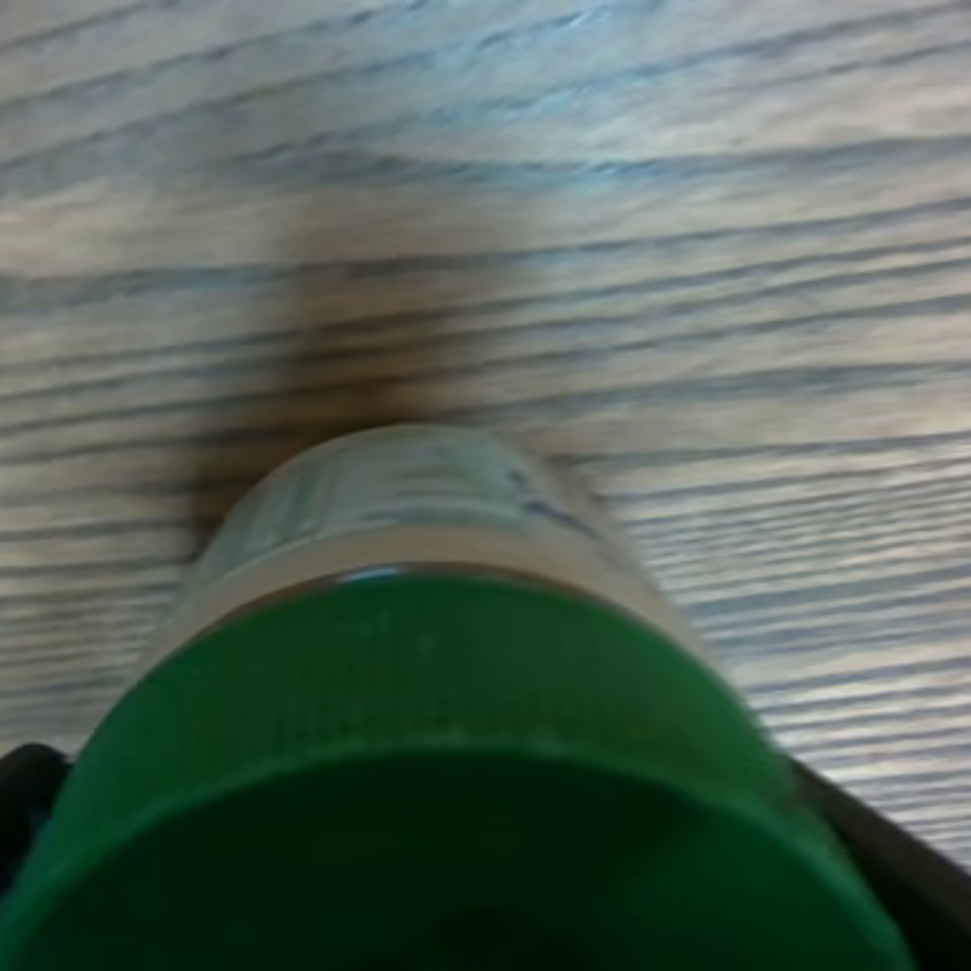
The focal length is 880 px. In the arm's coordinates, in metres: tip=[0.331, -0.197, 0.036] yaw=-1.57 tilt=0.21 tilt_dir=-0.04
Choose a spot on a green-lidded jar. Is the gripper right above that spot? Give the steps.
Green-lidded jar: pixel (430, 770)
Going straight down, the gripper lands at: (390, 638)
Offset right in the image ≈ 0.002 m
Offset up in the image ≈ 0.024 m (measured in the arm's xy plane; from this camera angle, the point appears below the landing spot)
Image right, in the arm's axes = (cos(yaw), sin(yaw)) = (cos(-1.57), sin(-1.57)) = (0.001, -1.000)
Image up, in the arm's axes = (-sin(yaw), cos(yaw)) = (1.000, 0.001)
Move = offset right * image right + offset up * image up = 0.002 * (0.001, -1.000) + 0.024 * (1.000, 0.001) = (0.024, -0.002) m
New position = tip + move = (0.331, -0.197) + (0.024, -0.002) = (0.355, -0.199) m
Distance to move = sqrt(0.024^2 + (-0.002)^2) = 0.024 m
Lined up (within 0.02 m)? 0.024 >= 0.02, so no
